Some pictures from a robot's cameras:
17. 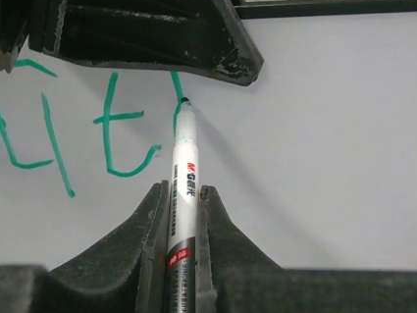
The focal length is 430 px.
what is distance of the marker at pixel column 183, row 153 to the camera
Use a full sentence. The distance between the lens and the marker at pixel column 183, row 153 is 6.1in.
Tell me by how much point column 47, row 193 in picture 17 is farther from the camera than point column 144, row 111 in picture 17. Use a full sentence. Along the optical axis, point column 47, row 193 in picture 17 lies beyond point column 144, row 111 in picture 17 by 1.2in.
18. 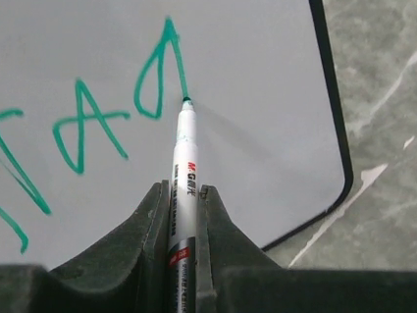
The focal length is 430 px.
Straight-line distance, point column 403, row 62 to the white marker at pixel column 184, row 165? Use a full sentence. Between point column 403, row 62 and the white marker at pixel column 184, row 165, the distance is 9.7in.
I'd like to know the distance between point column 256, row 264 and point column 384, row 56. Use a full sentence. The distance separating point column 256, row 264 and point column 384, row 56 is roughly 11.6in.
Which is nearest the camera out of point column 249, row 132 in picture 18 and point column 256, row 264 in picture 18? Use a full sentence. Checking point column 249, row 132 in picture 18 against point column 256, row 264 in picture 18, the one with less depth is point column 256, row 264 in picture 18.
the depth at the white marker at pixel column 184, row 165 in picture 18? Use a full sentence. The depth of the white marker at pixel column 184, row 165 in picture 18 is 6.0in.
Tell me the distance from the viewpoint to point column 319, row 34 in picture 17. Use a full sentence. The range from the camera to point column 319, row 34 in picture 17 is 6.6in.
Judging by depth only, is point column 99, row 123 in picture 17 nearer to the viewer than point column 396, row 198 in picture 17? yep
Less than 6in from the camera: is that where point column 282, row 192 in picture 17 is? nope
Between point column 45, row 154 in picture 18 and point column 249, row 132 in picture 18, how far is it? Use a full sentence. Point column 249, row 132 in picture 18 and point column 45, row 154 in picture 18 are 3.7in apart.
